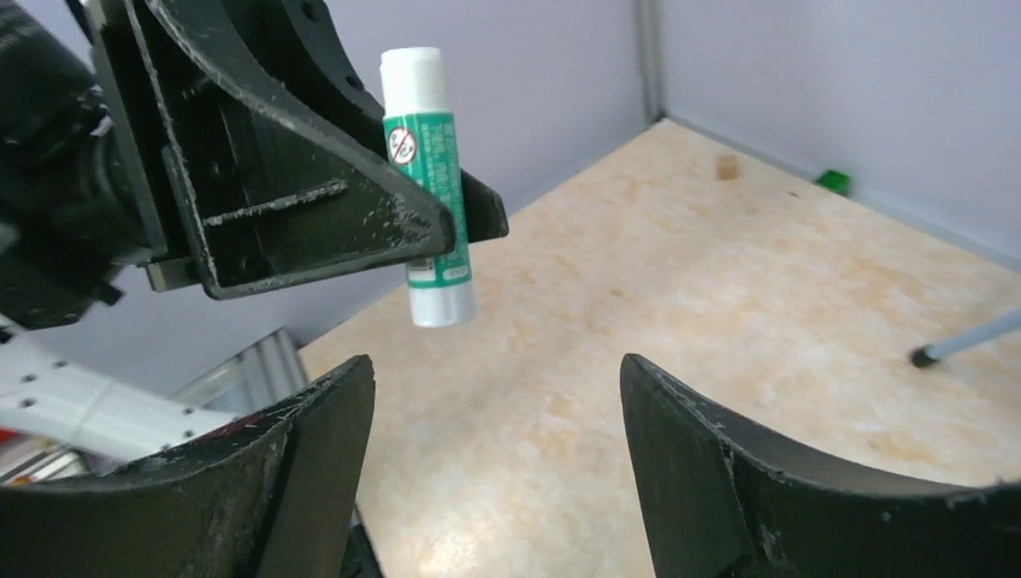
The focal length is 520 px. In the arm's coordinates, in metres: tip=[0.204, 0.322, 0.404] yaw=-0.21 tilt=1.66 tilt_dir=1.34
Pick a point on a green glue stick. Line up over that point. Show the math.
Green glue stick: at (419, 117)
Spot straight below the gripper: below the image
Error right in the image ≈ -0.006 m
Error up in the image ≈ 0.039 m
Image right, in the arm's axes = (cos(yaw), sin(yaw)) = (cos(-0.21), sin(-0.21)) = (0.978, -0.208)
Image up, in the arm's axes = (-sin(yaw), cos(yaw)) = (0.208, 0.978)
Move = error right * image right + error up * image up = -0.006 * (0.978, -0.208) + 0.039 * (0.208, 0.978) = (0.002, 0.039) m
Goal = tip + move = (0.204, 0.322) + (0.002, 0.039) = (0.206, 0.361) m
Distance to move = sqrt(0.002^2 + 0.039^2) = 0.039 m
Lined up before moving (within 0.02 m)? 0.039 >= 0.02, so no
